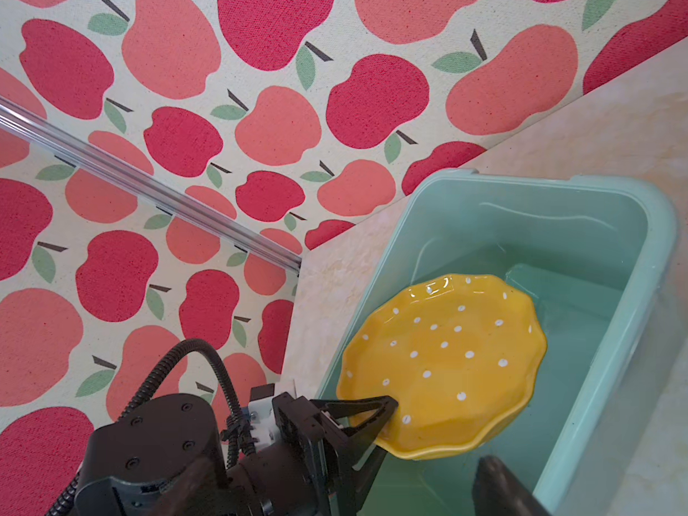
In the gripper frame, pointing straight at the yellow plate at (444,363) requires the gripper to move down.
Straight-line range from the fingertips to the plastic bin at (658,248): 24.4 cm.
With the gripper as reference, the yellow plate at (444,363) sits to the right.
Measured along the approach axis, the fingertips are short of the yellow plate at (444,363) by 21.5 cm.
